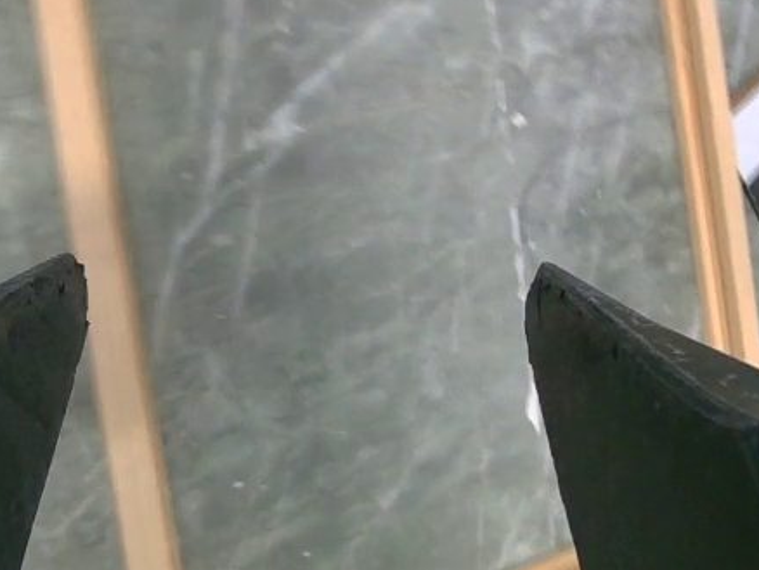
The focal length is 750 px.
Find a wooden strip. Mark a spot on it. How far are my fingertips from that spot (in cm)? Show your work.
Where the fingertips would meet: at (305, 274), depth ~ 14.9 cm
Wooden strip: at (75, 168), depth ~ 26.9 cm
Forward = object depth - fingertip depth = 26.9 - 14.9 = 12.0 cm
Right of the fingertips ~ -8.8 cm
Down from the fingertips ~ -2.4 cm
Total distance = sqrt(forward**2 + right**2 + down**2) = sqrt(12.0**2 + (-8.8)**2 + (-2.4)**2) = 15.1 cm
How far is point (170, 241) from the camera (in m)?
0.294
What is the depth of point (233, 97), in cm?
30.7
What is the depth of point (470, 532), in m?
0.344
